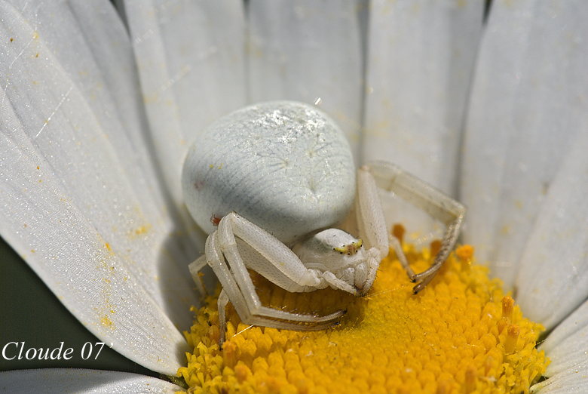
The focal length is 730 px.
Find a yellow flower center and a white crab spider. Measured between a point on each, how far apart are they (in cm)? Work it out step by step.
Yellow flower center: pixel (377, 338), depth ≈ 2.6 cm
White crab spider: pixel (297, 210), depth ≈ 2.5 cm
Gap in the image plane ≈ 0.5 cm
Depth gap = 2.6 - 2.5 = 0.1 cm
Straight-line distance = √(gap in the image plane² + depth gap²) = √(0.5² + 0.1²) = 0.5 cm
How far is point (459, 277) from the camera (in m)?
0.030
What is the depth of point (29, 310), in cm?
2.4
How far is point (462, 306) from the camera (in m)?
0.028
